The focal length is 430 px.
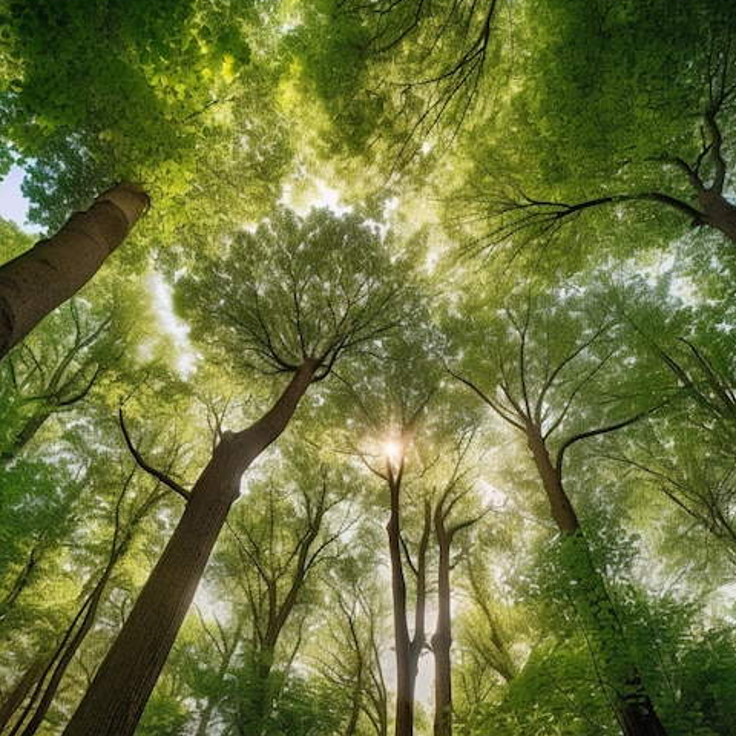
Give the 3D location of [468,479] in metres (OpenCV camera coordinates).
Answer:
(2.76, 3.10, 11.42)

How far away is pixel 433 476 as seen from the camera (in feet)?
37.3

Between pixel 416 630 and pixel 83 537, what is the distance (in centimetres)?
944

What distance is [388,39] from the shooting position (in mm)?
6826

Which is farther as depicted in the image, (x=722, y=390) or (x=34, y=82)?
(x=722, y=390)

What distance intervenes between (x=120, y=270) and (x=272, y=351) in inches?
106

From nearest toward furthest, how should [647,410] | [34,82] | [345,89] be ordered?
[34,82]
[345,89]
[647,410]

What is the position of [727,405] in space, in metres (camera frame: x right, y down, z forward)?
(7.27, 0.81, 8.44)

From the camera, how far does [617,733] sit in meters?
4.80

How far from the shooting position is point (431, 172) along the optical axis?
8510mm

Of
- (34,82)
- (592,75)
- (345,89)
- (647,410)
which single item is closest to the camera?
(34,82)

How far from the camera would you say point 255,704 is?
19.4 feet

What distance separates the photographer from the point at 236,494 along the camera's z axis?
4.64m

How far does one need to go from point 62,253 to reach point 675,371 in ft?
35.3

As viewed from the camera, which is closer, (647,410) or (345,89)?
(345,89)

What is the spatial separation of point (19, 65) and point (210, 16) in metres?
2.36

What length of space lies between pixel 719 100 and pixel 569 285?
496 cm

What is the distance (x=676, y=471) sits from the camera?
38.1 ft

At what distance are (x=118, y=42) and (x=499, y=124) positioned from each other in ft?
19.3

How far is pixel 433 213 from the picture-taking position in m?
8.97

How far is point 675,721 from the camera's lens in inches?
203

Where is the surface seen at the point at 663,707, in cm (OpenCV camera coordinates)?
(395, 456, 522)

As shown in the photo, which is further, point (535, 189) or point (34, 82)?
point (535, 189)
